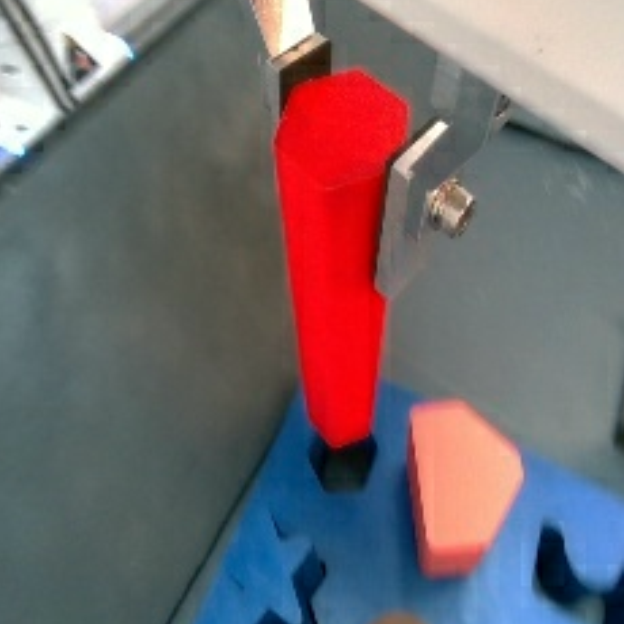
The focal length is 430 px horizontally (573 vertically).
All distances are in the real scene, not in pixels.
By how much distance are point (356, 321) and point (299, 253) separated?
32 millimetres

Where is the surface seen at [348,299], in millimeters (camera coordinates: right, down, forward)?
(13, -3, 152)

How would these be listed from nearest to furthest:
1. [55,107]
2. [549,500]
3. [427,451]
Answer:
1. [427,451]
2. [549,500]
3. [55,107]

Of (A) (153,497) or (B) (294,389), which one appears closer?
(A) (153,497)

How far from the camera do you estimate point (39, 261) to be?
0.812 feet

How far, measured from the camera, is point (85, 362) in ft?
0.847

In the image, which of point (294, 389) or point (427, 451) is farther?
point (294, 389)

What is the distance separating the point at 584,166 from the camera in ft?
1.374

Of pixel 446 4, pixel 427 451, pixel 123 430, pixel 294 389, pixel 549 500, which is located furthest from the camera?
pixel 294 389

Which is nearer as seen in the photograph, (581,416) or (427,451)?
(427,451)

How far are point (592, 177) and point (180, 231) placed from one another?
0.390m

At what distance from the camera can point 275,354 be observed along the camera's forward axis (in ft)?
1.076

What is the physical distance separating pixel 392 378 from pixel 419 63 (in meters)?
0.250

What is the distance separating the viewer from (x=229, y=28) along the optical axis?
1.052 feet

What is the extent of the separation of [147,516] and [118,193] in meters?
0.157

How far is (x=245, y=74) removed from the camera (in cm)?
32.6

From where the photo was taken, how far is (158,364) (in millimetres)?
281

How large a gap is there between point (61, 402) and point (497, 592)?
25.7cm

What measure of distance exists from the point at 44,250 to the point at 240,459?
16.1 centimetres

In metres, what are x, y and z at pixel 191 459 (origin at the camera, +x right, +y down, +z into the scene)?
(-0.082, 0.075, 0.290)

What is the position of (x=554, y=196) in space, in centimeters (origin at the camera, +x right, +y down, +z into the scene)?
(23.6, -8.4, 40.6)

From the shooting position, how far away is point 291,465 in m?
0.267

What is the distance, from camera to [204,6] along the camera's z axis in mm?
315
